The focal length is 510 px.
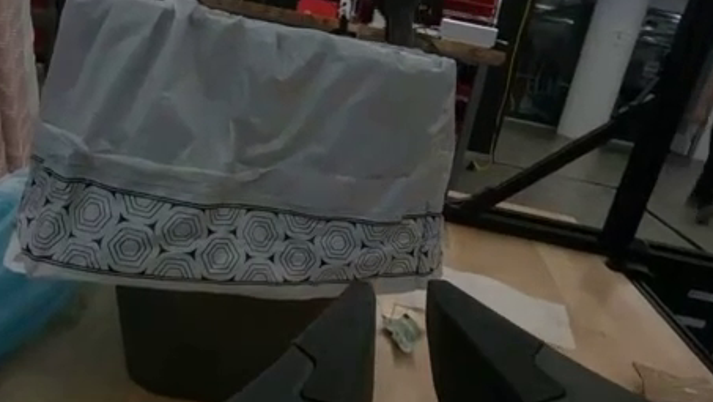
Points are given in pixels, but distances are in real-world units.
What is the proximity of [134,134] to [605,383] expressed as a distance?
21.5 cm

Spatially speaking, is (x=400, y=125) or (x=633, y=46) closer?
(x=400, y=125)

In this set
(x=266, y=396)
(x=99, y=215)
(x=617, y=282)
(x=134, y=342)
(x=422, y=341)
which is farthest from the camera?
(x=617, y=282)

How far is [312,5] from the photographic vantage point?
10.593 ft

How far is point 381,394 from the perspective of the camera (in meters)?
0.378

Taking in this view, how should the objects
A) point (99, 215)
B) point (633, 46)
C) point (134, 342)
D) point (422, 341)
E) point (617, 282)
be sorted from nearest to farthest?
point (99, 215)
point (134, 342)
point (422, 341)
point (617, 282)
point (633, 46)

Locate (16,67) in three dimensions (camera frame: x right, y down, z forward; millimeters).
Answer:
(-855, -336, 1285)

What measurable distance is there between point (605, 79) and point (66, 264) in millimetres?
5552

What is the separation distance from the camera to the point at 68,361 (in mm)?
345

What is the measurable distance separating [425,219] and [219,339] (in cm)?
14.8

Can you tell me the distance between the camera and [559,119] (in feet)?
16.843

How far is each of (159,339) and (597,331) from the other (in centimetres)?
44.0

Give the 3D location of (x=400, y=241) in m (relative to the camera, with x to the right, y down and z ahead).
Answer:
(0.022, 0.021, 0.256)

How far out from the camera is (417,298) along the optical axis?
527 millimetres

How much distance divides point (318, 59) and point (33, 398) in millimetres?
268

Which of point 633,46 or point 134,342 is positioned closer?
point 134,342

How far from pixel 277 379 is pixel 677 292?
873mm

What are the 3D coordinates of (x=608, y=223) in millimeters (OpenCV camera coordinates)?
(383, 34, 769)

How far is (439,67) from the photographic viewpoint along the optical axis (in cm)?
25.5

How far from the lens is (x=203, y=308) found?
29.5 cm

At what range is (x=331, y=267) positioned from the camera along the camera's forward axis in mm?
246

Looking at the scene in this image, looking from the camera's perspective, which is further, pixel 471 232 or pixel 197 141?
pixel 471 232

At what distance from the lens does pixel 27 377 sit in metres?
0.325
